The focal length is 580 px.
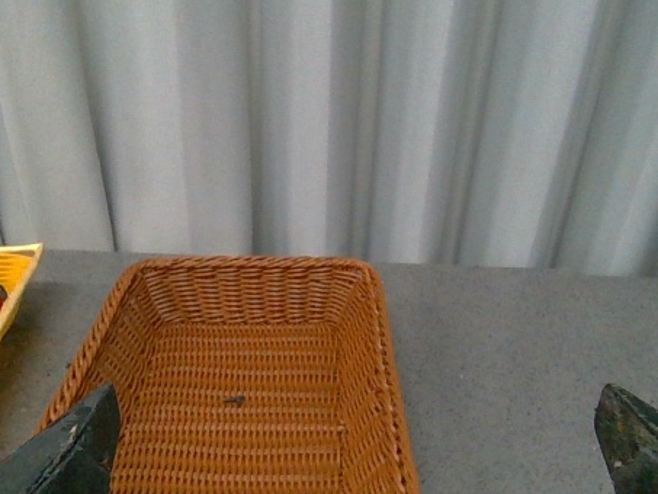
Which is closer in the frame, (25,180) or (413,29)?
(413,29)

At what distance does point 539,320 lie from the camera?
616 millimetres

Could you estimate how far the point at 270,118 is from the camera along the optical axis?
64.5 centimetres

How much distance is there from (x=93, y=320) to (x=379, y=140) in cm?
37.0

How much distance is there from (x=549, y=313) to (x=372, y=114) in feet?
0.955

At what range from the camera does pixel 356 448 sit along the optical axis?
413mm

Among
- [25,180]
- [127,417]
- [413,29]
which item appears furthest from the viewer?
[25,180]

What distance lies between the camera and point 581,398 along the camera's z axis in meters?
0.509

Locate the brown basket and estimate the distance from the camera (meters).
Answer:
(374,394), 0.425 meters

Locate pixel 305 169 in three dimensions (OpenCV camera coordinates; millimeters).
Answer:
(-27, -87, 654)

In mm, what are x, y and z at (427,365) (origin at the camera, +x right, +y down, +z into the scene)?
(91, 110, 540)

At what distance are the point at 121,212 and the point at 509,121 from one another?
46.3 centimetres

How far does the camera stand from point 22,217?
690 millimetres

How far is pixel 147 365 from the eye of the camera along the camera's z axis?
499 mm

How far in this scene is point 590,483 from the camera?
429mm

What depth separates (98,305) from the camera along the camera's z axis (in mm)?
602

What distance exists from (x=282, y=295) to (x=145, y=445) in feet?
0.649

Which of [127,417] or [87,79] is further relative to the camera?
[87,79]
